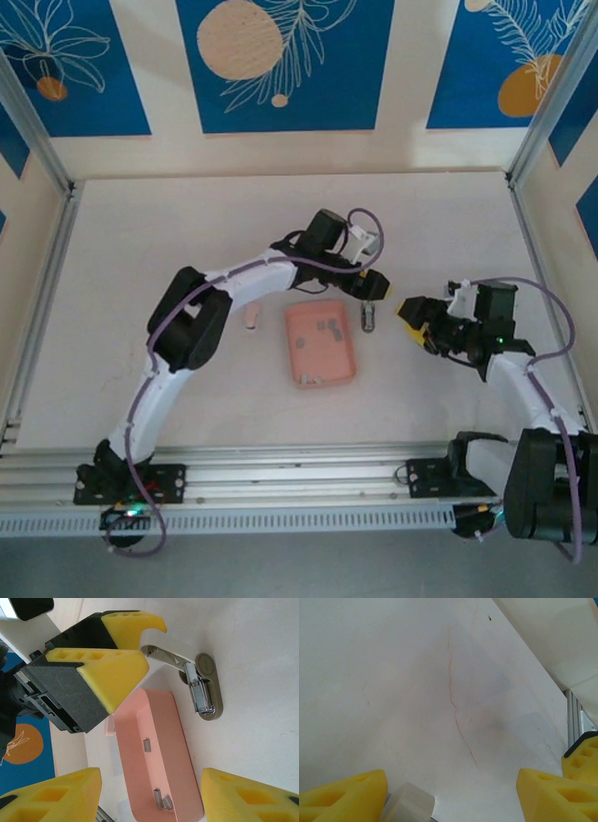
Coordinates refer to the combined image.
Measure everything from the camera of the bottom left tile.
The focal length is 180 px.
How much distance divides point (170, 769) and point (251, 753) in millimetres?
84

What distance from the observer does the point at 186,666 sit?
0.183m

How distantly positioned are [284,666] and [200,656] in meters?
0.070

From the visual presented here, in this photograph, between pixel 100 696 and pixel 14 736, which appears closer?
pixel 100 696

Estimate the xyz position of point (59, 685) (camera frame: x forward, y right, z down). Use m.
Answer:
(0.113, -0.055, -0.015)

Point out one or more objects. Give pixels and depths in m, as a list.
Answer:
- staples (146, 745): 0.305 m
- stapler (209, 691): 0.180 m
- salmon-pink tray (177, 733): 0.225 m

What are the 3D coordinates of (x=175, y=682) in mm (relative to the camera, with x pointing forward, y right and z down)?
(239, 34, -36)

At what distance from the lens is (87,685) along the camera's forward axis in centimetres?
10.7

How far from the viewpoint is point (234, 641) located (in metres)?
0.163

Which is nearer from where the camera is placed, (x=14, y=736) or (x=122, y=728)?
(x=14, y=736)

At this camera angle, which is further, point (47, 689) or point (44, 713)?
point (44, 713)

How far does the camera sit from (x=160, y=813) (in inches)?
10.94

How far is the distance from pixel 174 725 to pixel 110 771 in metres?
0.356

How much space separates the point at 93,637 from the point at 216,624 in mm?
122

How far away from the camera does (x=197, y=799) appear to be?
0.211m

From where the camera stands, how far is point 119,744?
315mm

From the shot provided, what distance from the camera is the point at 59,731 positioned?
831mm

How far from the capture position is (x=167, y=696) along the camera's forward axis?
9.27 inches
